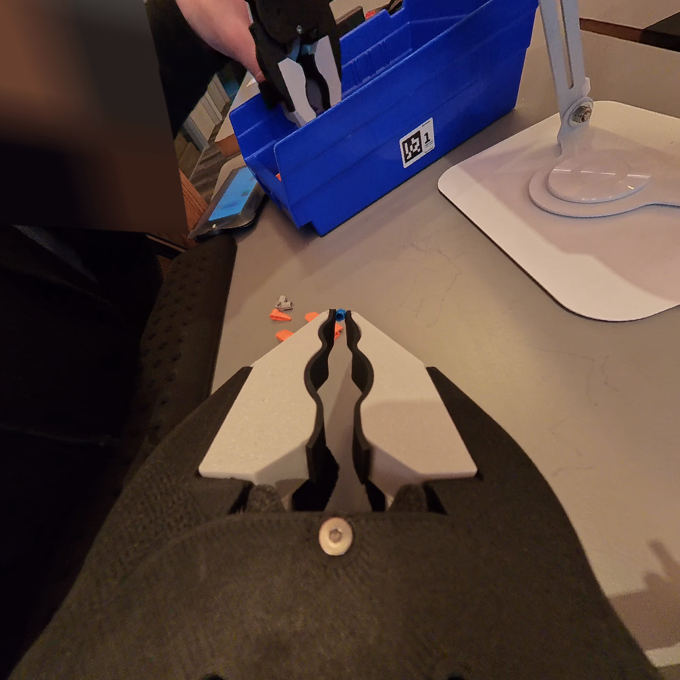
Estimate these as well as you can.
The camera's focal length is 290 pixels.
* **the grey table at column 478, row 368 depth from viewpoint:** 18.1 cm
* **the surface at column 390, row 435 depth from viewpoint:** 7.2 cm
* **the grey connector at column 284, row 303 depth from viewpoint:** 27.4 cm
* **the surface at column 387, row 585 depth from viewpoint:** 4.4 cm
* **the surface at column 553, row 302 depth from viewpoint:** 18.6 cm
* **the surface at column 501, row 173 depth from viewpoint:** 26.7 cm
